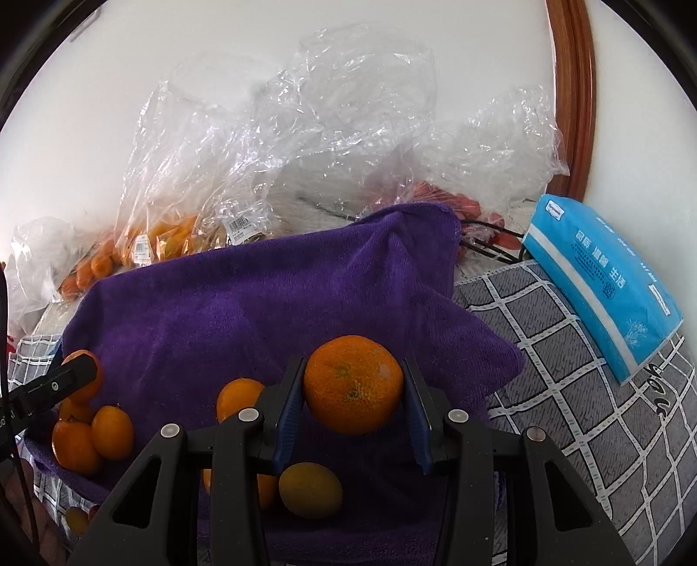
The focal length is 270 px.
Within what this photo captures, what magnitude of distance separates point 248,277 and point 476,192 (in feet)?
0.830

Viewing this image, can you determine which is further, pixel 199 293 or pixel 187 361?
pixel 199 293

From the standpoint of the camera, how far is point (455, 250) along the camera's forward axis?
0.694ft

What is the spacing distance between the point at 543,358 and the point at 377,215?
0.174m

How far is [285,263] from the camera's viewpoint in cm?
21.1

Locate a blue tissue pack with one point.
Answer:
[606,279]

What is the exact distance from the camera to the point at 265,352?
0.161 m

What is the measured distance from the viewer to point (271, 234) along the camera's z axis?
22.9 cm

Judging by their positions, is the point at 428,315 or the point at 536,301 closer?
the point at 428,315

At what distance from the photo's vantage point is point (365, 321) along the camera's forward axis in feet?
0.580

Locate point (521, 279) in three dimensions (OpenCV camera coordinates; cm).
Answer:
(13.2, -1.3, 18.3)

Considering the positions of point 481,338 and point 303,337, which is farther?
point 303,337

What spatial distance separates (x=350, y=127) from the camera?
175 mm

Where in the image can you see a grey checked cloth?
[588,392]

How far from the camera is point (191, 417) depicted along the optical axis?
5.06 inches

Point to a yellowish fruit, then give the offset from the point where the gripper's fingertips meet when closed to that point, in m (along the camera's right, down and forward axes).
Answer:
[310, 490], offset (-0.018, 0.039, -0.046)

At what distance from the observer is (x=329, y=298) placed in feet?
0.643

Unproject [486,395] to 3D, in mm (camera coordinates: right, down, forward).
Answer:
(55, 42, 97)

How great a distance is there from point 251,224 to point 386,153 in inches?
5.42

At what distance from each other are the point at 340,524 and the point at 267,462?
6.2cm
